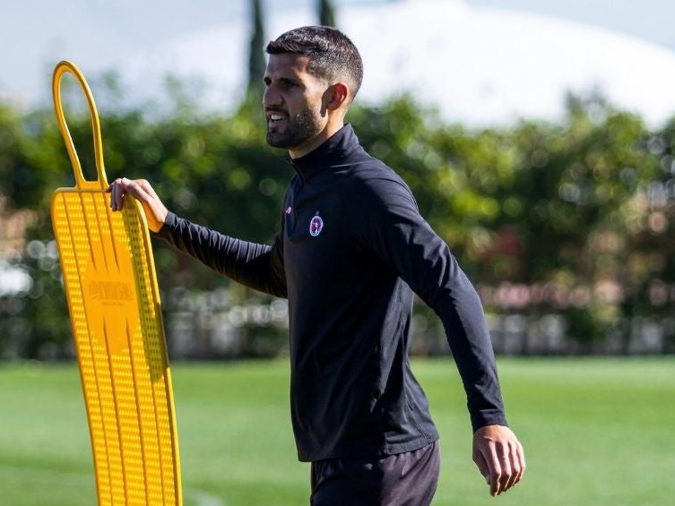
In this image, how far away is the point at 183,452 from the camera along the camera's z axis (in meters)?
24.2

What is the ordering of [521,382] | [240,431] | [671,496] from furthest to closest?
[521,382]
[240,431]
[671,496]

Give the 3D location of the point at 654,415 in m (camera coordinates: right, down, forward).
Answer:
(3.19, 1.63, 30.22)

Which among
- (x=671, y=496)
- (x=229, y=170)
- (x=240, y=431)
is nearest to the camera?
(x=671, y=496)

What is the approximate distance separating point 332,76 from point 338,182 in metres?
0.37

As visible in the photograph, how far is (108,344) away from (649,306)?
49.6 m

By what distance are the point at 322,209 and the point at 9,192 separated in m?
40.1

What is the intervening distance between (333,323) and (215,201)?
42.2 m

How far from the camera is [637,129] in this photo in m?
57.8

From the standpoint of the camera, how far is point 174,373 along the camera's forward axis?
40.7 metres

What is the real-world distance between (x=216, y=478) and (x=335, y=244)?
13.9 meters

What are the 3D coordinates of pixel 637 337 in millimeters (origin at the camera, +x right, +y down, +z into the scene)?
(5730, 1608, 57314)

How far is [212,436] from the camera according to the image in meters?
26.3

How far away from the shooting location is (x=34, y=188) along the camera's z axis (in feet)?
154

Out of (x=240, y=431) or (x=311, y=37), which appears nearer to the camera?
(x=311, y=37)

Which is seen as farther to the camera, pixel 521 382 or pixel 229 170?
pixel 229 170

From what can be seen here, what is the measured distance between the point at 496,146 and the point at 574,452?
3124cm

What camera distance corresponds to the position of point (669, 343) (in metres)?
57.3

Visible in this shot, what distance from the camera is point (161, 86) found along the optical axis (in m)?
50.2

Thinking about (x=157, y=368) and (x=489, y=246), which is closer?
(x=157, y=368)

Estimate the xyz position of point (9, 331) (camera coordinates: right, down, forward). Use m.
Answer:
(-5.14, 1.24, 47.00)

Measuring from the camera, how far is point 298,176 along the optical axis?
775 cm

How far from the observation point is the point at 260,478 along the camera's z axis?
20.9 metres
